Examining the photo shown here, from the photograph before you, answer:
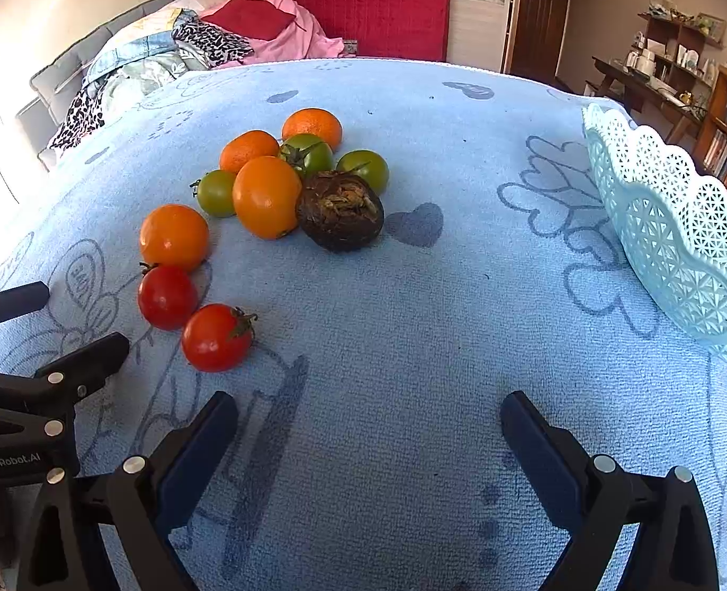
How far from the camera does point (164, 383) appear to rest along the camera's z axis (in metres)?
0.116

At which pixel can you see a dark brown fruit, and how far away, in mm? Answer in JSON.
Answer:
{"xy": [340, 211], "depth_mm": 138}

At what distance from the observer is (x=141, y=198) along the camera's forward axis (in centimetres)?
19.8

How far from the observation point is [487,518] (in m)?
0.084

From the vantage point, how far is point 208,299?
0.463 feet

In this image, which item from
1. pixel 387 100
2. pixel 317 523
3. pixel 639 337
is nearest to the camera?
pixel 317 523

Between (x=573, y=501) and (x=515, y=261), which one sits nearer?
(x=573, y=501)

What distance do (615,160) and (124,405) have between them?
23.4cm

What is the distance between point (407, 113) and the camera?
261 mm

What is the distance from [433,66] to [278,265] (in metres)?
0.442

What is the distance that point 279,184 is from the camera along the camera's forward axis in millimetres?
146

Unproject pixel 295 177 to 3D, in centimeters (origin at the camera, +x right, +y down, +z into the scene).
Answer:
(-3.4, -5.9, 15.2)

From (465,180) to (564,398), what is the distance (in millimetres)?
144

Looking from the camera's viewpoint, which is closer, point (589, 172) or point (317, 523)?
point (317, 523)

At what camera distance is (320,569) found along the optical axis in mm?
76

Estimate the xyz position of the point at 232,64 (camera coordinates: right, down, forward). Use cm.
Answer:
(-49.8, -88.5, 94.0)

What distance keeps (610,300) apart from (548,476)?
110mm

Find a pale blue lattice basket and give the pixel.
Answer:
[687, 234]

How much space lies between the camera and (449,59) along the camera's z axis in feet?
8.031
